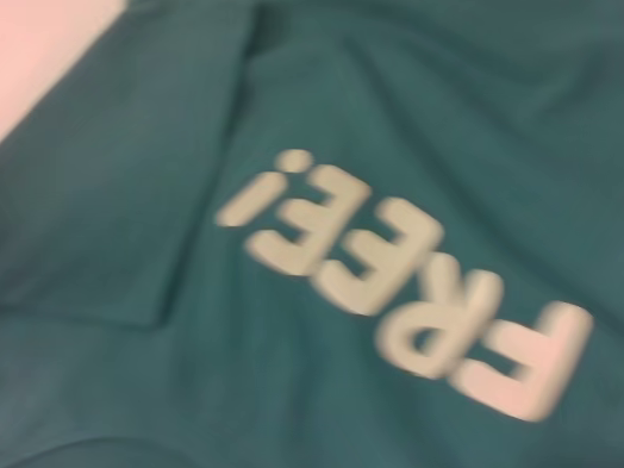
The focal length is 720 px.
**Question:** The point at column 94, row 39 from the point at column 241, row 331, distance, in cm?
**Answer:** 20.8 centimeters

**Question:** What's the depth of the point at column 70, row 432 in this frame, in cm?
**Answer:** 32.0 centimeters

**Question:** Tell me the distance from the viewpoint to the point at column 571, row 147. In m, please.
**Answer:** 0.301 meters

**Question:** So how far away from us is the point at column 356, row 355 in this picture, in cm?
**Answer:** 29.0 centimeters

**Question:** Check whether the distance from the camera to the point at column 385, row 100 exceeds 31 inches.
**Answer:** no

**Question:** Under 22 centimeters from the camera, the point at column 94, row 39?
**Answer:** no

